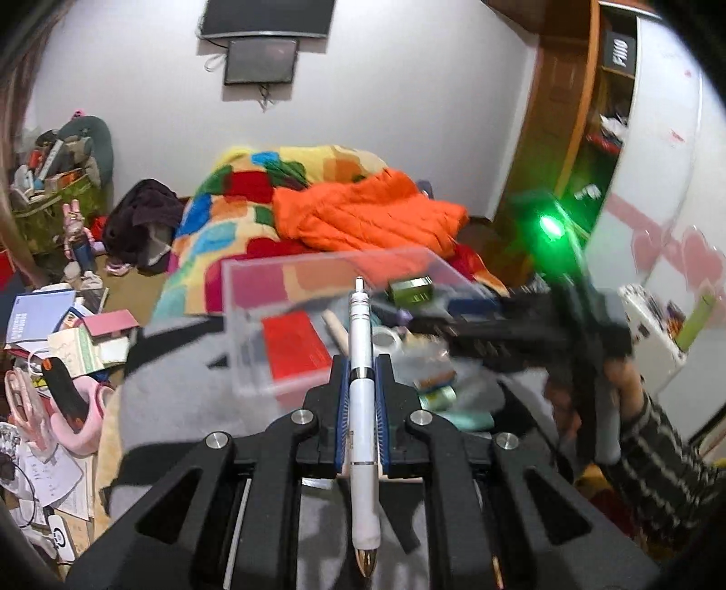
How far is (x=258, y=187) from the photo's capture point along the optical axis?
2.479 feet

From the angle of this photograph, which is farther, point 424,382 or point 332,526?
point 424,382

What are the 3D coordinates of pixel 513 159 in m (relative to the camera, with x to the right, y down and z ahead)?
(1.318, -1.173, 1.989)

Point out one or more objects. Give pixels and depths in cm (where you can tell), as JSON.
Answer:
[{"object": "clear plastic box", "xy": [291, 268]}, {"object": "wardrobe", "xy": [567, 114], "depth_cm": 132.2}, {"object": "white pen", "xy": [362, 345], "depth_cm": 12.1}]

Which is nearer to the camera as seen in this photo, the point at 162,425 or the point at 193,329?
the point at 162,425

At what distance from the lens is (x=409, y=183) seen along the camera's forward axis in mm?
778

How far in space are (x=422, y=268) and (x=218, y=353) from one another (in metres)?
0.273

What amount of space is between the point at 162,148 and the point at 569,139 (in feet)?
8.948

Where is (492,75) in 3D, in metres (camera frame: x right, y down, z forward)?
(1.014, -1.707, 1.509)

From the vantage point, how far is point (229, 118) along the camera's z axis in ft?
4.096

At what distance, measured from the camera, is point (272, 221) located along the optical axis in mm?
702

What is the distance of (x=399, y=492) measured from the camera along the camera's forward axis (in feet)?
0.552

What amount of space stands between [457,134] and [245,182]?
175.8cm

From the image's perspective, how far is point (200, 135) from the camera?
1234 millimetres

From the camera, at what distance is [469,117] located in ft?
5.682

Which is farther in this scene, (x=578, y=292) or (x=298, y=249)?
(x=298, y=249)

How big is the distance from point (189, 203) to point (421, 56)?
1.697 m

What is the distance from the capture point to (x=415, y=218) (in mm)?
651
